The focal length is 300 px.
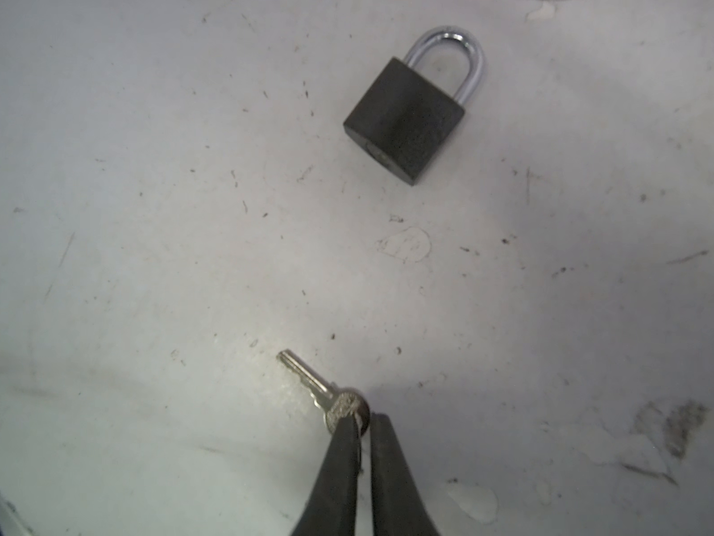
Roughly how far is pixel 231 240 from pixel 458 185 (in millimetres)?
88

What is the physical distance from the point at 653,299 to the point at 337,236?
0.109 meters

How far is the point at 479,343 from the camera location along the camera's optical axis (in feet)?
0.345

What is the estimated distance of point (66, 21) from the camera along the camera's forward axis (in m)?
0.131

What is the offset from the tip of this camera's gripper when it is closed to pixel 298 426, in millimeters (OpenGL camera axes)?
(-21, -6, -16)

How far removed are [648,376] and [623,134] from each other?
0.252 ft

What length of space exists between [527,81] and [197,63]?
0.423 ft

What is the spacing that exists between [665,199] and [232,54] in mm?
167

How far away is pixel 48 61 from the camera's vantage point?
13.1 cm

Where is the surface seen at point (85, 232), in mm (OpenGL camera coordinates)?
(-112, 14, -125)

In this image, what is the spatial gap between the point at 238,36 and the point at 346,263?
97mm

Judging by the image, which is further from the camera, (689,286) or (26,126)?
(26,126)

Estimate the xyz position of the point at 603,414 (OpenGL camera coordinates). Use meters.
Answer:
(0.081, -0.045, -0.100)

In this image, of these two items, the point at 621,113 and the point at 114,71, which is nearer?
the point at 621,113

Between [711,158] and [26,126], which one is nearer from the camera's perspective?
[711,158]

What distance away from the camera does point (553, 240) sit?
0.103 metres

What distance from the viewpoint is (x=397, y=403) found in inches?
4.23

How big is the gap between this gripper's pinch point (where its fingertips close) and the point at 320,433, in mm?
21

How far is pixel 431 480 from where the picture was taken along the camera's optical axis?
0.345ft

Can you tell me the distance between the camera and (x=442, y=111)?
0.323 ft

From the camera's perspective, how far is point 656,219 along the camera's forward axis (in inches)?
3.93

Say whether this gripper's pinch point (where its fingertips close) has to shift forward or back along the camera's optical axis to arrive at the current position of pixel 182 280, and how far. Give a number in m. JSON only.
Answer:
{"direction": "forward", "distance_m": 0.023}

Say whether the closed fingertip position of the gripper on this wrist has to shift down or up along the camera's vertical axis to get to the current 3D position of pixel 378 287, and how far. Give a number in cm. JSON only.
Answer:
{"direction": "up", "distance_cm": 4.1}

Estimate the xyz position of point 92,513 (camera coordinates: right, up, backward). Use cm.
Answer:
(-10.2, -8.8, -11.9)

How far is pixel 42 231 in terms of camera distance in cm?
12.7
